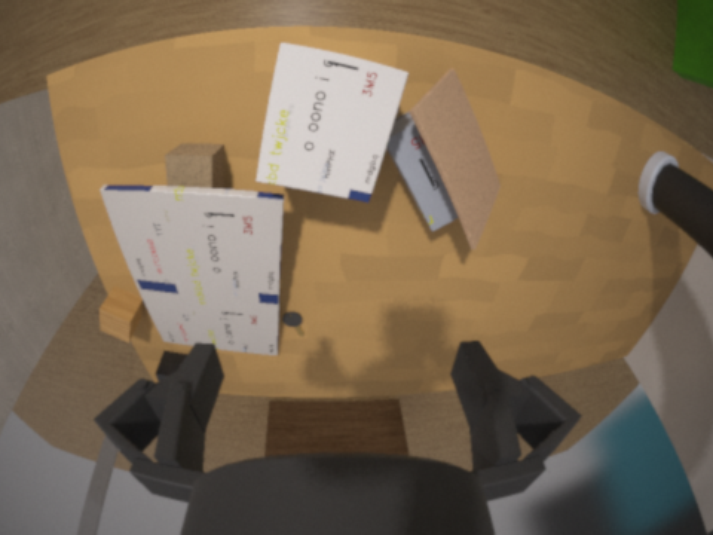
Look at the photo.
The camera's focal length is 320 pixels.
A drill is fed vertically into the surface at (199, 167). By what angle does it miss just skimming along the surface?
roughly 90 degrees
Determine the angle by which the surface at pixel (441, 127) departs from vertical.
roughly 43 degrees
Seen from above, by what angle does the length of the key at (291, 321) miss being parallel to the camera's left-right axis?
roughly 84 degrees
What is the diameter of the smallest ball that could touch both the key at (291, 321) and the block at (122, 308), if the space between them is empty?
roughly 0.18 meters
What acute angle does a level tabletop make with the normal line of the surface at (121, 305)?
roughly 0 degrees
